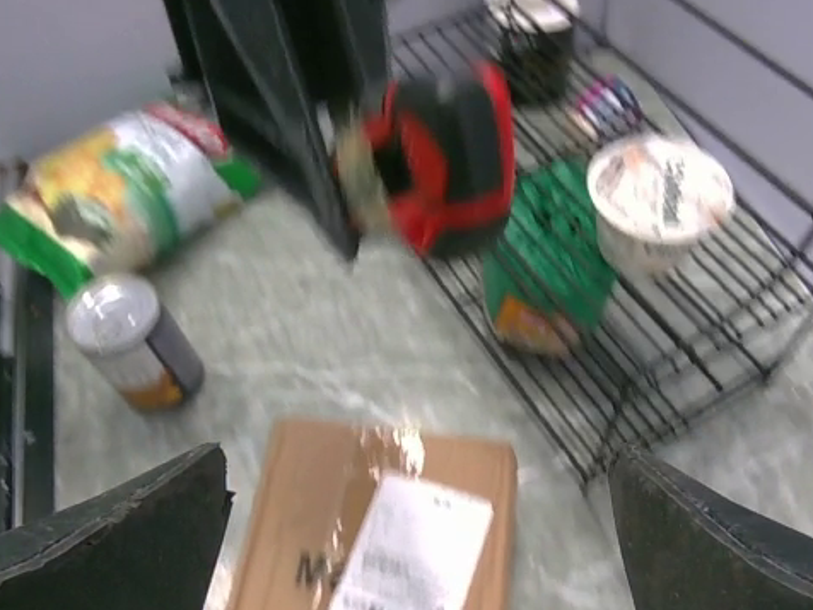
[request] In the picture, would the white cup be moved right or left to get to the box located at (415, 467)?
[reply] left
[request] Right or left? Which way must the green packet be moved for it to appear horizontally centred in the photo?
[reply] left
[request] Is the white cup less broad than 70 millimeters?
[reply] no
